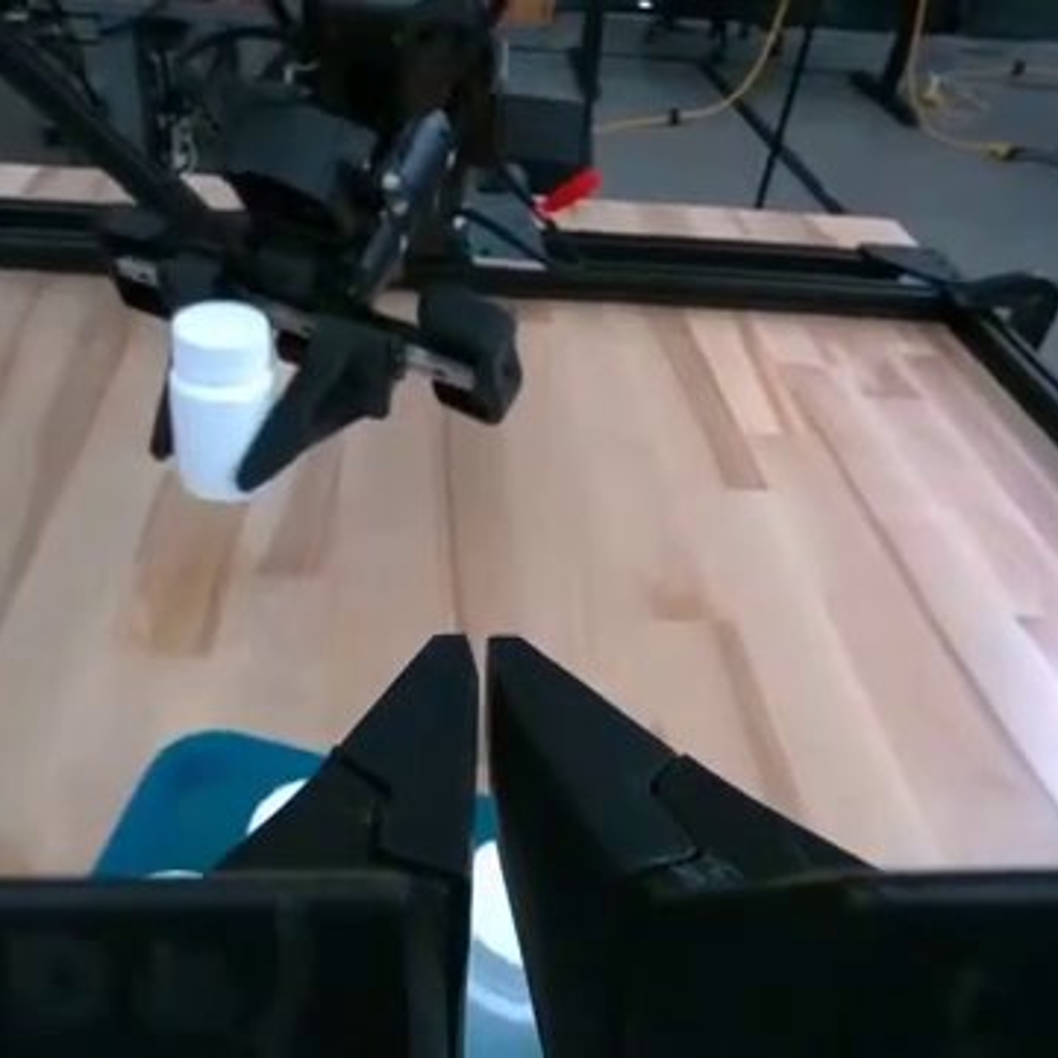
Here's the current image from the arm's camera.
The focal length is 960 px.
> In this picture, how far from the camera is the round cap at 221,327? Roughly is fine. Tell me briefly.
354 millimeters or so.
> For the round cap at 221,327, is its width over 10 millimeters? Reply YES or NO.
YES.
